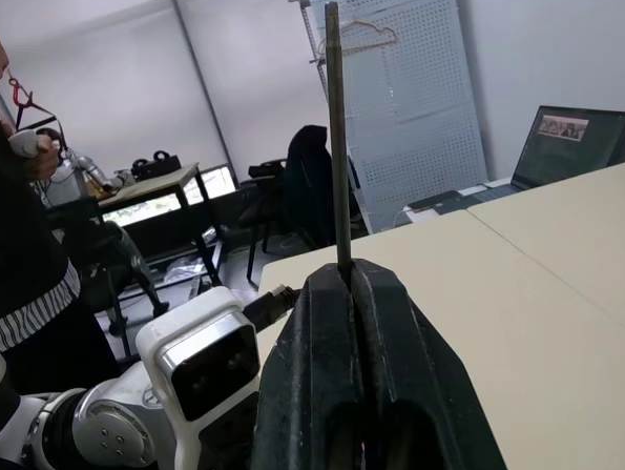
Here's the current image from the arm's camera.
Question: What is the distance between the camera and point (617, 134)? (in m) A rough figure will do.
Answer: About 0.82 m.

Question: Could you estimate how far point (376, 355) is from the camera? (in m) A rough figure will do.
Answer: About 0.07 m.

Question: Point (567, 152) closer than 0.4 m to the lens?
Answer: No.

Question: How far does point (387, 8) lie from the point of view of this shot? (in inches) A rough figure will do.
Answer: About 50 in.

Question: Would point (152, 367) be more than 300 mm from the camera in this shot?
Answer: No.

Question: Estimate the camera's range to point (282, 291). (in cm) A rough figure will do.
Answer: About 20 cm.

